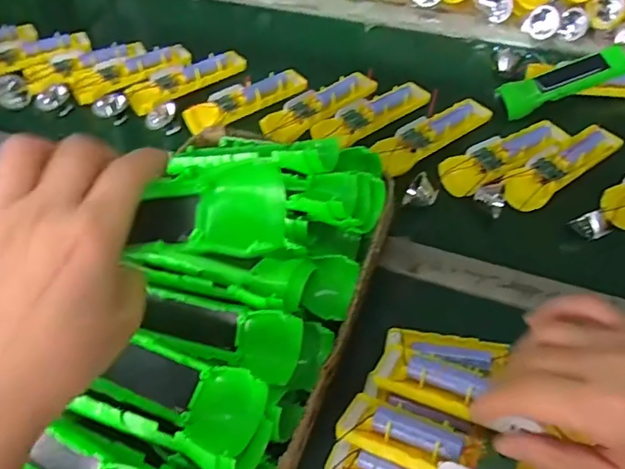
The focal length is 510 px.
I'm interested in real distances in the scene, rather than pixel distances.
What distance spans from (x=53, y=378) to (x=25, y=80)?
2.187ft

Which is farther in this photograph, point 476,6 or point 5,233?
point 476,6

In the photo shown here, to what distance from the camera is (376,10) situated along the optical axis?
0.810 metres

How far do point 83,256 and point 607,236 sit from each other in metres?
0.474

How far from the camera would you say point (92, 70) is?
2.440 ft

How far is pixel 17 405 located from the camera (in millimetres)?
217

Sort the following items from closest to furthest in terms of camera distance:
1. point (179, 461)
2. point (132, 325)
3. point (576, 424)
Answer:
point (576, 424) < point (132, 325) < point (179, 461)

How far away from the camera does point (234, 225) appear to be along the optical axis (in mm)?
275

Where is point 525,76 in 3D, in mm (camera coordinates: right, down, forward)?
(288, -213, 662)

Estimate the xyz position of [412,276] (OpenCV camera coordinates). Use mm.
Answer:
(98, 41, 493)

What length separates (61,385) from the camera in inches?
9.07

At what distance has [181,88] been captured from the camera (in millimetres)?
717

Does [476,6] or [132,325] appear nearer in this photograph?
[132,325]

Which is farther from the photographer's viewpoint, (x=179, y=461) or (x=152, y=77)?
(x=152, y=77)

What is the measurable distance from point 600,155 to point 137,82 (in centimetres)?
60.9

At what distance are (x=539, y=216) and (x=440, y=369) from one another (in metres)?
0.224

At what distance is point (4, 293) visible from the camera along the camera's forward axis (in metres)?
0.227

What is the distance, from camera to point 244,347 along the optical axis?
38.6 centimetres

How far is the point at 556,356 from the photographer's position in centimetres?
24.5

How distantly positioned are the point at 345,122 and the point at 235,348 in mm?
338

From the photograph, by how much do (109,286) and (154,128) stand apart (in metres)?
0.463

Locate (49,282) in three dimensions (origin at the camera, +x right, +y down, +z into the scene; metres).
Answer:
(-0.111, 0.020, 0.231)

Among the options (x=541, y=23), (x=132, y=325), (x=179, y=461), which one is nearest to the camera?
(x=132, y=325)
